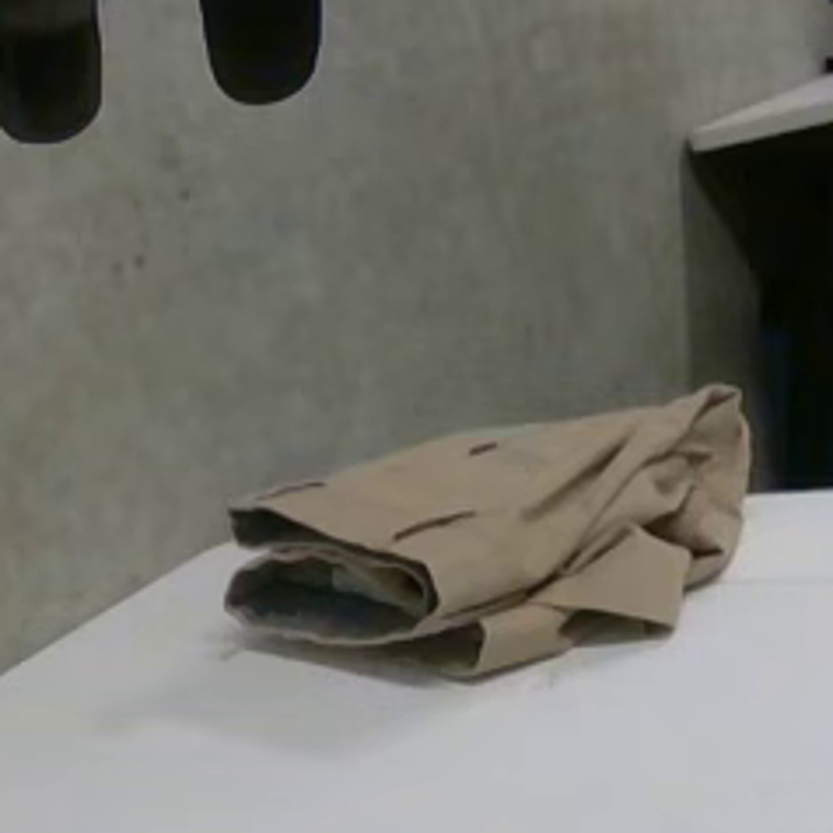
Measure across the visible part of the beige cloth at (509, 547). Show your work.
Actual span ≈ 27.4 cm
Edges: (228, 603), (740, 502)
Apparent span = √((740 − 228)² + (603 − 502)²) = 522 px
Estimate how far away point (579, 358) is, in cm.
147.3
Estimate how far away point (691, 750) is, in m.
0.52
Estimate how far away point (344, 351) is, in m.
1.15
